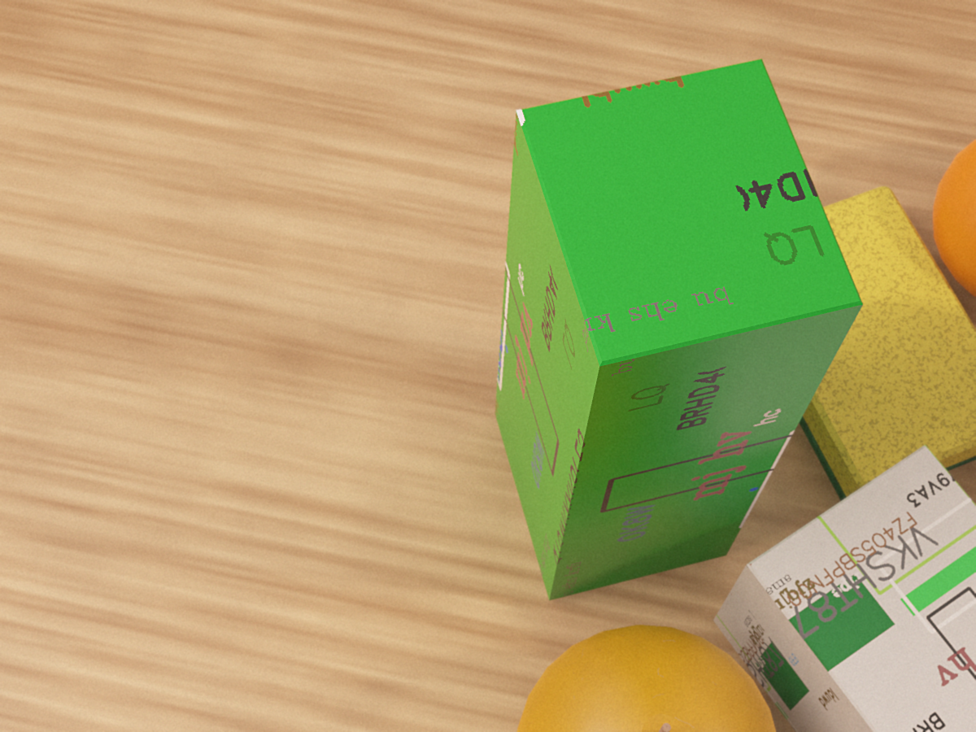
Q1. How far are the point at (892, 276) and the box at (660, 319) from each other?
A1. 237 millimeters

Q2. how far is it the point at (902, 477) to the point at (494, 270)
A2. 184 millimeters

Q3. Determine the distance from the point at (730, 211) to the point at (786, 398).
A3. 64 millimeters

